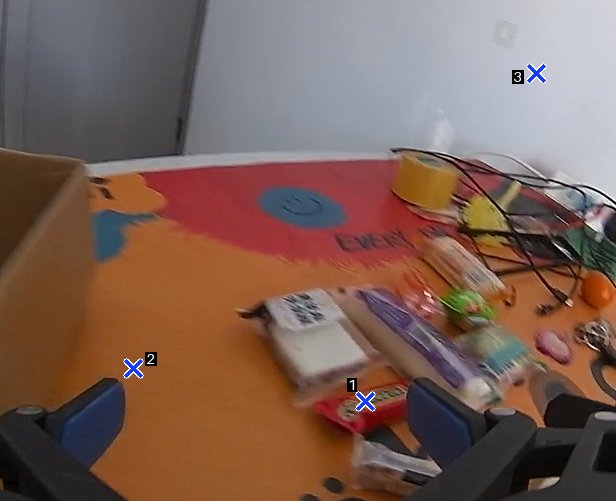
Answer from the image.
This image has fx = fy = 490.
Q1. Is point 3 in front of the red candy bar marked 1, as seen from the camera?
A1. Nope.

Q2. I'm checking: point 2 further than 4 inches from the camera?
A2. Yep.

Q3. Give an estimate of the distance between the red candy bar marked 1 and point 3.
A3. About 32.0 inches.

